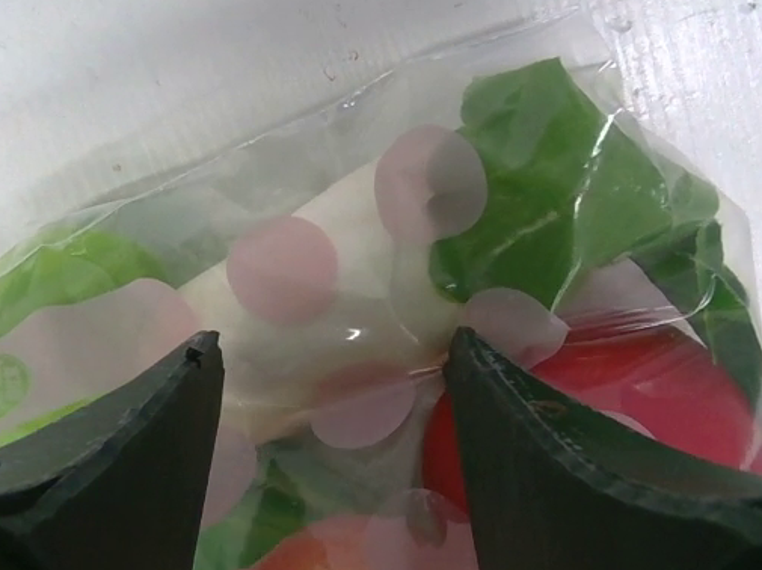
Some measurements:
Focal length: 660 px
Relative to the end effector, the fake food seen at (546, 201) falls on the right.
The approach depth from the fingertips to the fake food seen at (546, 201) is about 1.7 cm.
